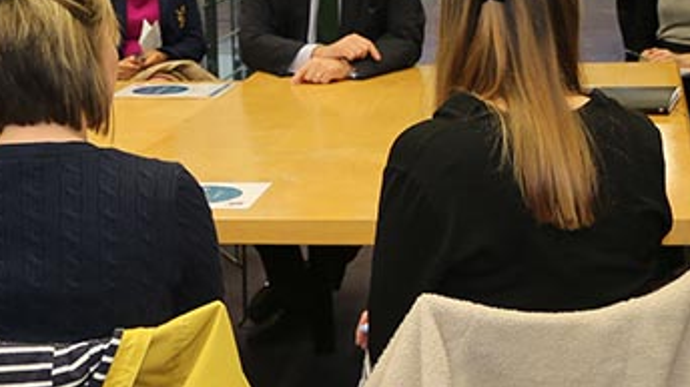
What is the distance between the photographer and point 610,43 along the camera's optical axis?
760 cm

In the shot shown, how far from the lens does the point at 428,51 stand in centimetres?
771

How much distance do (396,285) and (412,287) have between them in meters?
0.03

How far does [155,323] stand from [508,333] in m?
0.49

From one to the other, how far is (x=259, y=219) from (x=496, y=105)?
0.72m

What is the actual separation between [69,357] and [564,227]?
765 millimetres

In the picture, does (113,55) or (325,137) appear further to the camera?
(325,137)

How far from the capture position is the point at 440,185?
8.00ft

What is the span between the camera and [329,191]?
10.9ft

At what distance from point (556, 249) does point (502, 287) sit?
0.09 m

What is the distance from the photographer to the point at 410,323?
2019 mm

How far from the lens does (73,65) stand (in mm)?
2331

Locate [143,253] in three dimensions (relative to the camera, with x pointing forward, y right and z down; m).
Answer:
(2.26, -0.25, 0.08)

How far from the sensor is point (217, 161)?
3676 mm

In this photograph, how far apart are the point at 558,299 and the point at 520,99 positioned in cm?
28

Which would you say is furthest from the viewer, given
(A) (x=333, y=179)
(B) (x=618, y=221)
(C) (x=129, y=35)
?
(C) (x=129, y=35)

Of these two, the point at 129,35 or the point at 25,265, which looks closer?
the point at 25,265

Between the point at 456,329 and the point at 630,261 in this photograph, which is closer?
the point at 456,329

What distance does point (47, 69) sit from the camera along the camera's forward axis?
7.58 ft

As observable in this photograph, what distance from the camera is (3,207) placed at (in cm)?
224

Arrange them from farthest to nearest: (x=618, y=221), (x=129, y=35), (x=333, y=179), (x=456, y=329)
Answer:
(x=129, y=35) → (x=333, y=179) → (x=618, y=221) → (x=456, y=329)

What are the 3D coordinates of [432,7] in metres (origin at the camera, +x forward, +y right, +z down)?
(7.65, 0.37, -0.79)

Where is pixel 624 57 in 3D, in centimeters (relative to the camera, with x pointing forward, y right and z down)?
(738, 113, -55)
